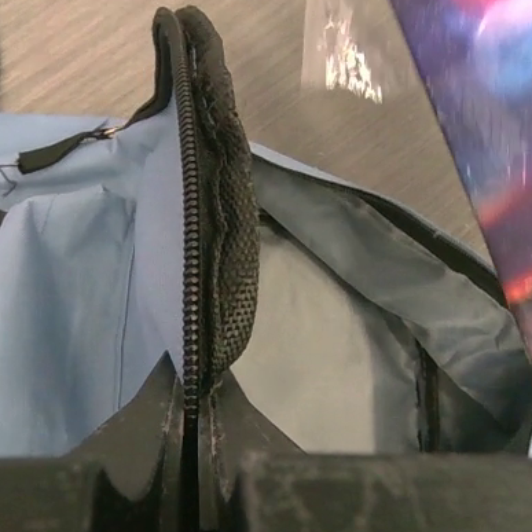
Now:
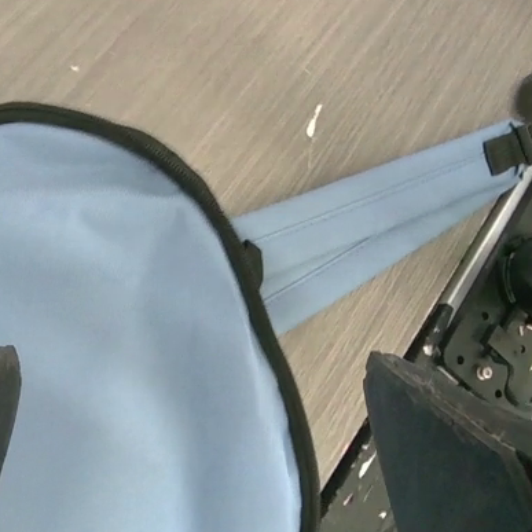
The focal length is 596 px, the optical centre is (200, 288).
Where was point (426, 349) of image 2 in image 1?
out of view
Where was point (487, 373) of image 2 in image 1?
out of view
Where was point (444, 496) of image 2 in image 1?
on the gripper
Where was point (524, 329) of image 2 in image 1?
out of view
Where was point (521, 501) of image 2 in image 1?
on the gripper
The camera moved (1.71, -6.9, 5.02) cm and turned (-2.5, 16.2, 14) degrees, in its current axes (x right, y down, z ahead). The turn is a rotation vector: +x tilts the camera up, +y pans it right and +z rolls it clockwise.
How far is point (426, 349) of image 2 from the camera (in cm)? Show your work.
In image 1: out of view, so can't triangulate
Depth ≈ 42.0 cm
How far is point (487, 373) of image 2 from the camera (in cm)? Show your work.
In image 1: out of view, so can't triangulate
Depth ≈ 42.1 cm
